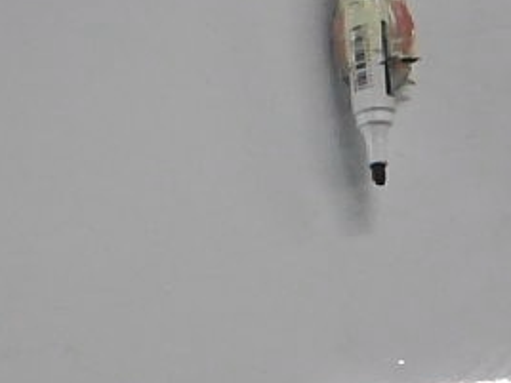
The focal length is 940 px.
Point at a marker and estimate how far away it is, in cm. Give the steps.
Location: (372, 21)
Opposite edges: (335, 22), (410, 14)
Size in the image = sqrt((410 - 335)^2 + (22 - 14)^2) = 75 px
Physical size ≈ 2.9 cm
Distance = focal length * physical size / size in the image = 940 * 2.9 / 75 = 36.3 cm
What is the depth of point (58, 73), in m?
0.357
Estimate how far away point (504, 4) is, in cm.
35.7
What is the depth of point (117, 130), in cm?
35.1
